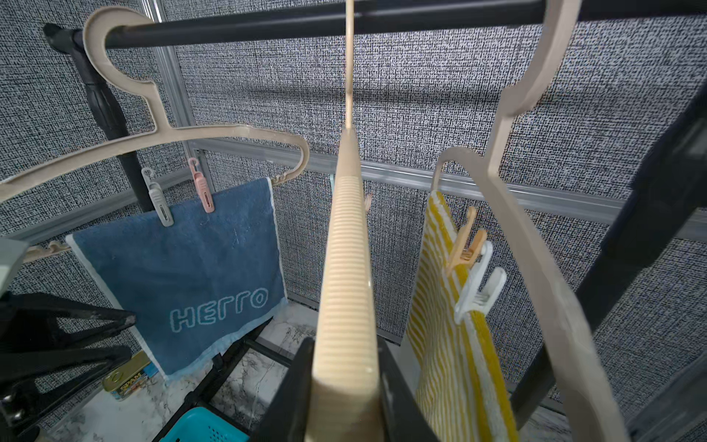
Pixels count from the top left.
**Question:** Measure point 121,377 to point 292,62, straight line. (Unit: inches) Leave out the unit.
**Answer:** 31.2

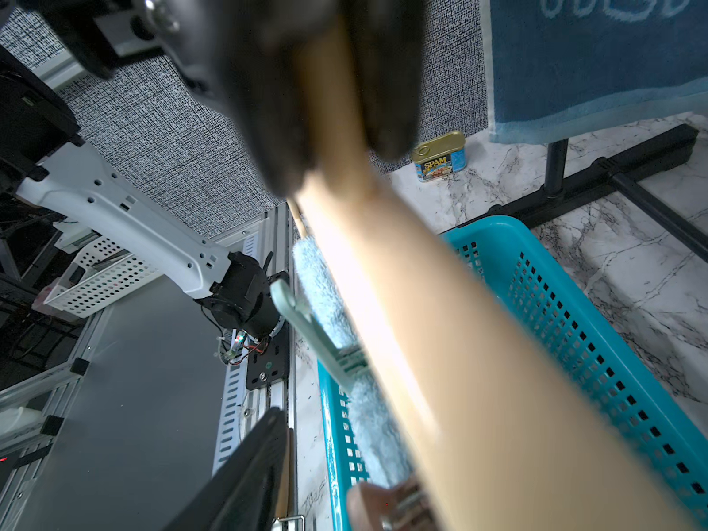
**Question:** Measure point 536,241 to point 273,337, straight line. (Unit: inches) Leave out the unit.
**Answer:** 15.9

